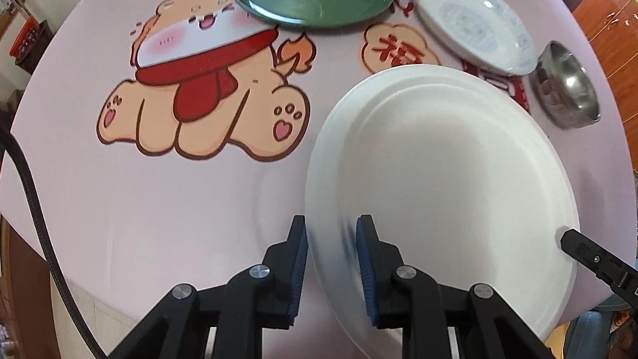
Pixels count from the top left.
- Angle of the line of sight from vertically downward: 14°
